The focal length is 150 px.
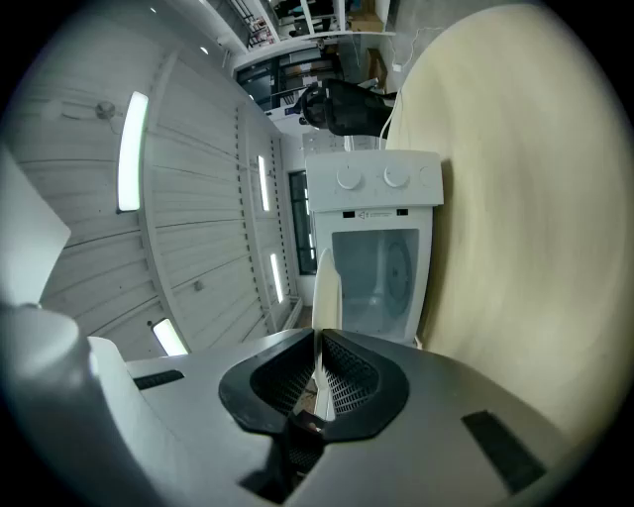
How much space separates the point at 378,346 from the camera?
74mm

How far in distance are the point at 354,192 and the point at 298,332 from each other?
22.2 cm

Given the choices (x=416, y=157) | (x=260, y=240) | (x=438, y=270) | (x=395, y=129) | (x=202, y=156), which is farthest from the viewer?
(x=260, y=240)

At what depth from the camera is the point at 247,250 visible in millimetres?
2868

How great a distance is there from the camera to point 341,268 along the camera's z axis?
58.3cm

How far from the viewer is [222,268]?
217.9 cm

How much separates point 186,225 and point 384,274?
2246 mm

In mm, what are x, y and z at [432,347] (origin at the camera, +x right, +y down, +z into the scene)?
(261, 215, 260)

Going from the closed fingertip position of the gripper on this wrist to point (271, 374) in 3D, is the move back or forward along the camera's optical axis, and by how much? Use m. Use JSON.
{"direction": "back", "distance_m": 0.045}

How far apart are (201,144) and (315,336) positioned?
9.450 ft

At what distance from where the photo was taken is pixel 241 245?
8.782 feet

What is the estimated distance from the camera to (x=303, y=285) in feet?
14.158

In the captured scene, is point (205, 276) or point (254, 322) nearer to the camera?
point (205, 276)

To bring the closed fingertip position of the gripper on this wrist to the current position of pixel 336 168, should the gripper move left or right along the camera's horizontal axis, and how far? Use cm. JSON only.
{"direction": "right", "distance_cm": 3.6}

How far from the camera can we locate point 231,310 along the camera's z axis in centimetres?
227.8

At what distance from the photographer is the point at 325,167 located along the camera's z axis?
0.227 meters

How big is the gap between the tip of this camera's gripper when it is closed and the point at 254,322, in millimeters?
3382

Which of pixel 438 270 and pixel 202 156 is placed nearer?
pixel 438 270

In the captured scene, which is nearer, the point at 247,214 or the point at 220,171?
the point at 220,171

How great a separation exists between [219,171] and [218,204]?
1.899 ft

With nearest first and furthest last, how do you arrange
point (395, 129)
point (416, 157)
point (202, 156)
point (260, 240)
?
point (416, 157)
point (395, 129)
point (202, 156)
point (260, 240)

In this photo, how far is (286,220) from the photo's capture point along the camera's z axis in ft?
13.632

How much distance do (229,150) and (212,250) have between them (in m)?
1.895

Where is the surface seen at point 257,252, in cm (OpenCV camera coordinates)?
(-125.8, -2.2, 295.5)

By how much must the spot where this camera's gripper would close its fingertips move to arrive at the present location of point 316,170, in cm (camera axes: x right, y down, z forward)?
(0.4, -18.9, 12.3)

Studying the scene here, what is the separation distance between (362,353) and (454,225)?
280mm

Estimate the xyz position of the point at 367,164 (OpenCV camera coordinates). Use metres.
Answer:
(0.080, -0.145, 0.219)
